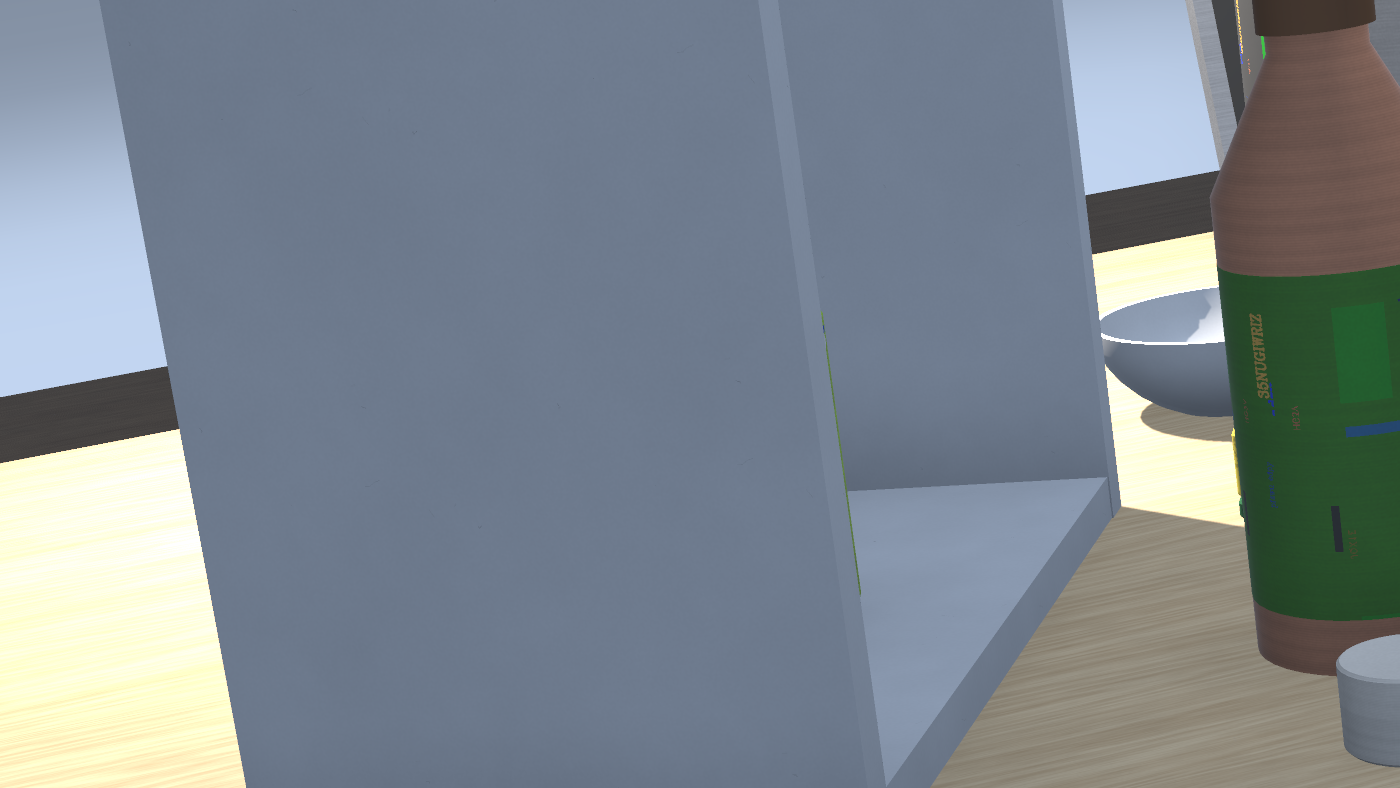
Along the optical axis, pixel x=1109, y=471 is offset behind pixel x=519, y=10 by 0.278 meters.
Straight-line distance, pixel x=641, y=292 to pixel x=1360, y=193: 0.189 meters.
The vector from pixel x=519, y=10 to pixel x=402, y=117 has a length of 0.038 meters.
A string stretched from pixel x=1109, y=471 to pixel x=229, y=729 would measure 0.287 meters.
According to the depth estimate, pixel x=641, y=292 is 0.638 meters from the camera.
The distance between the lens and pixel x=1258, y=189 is 0.716 meters.
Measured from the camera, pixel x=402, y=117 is 0.646 meters away.
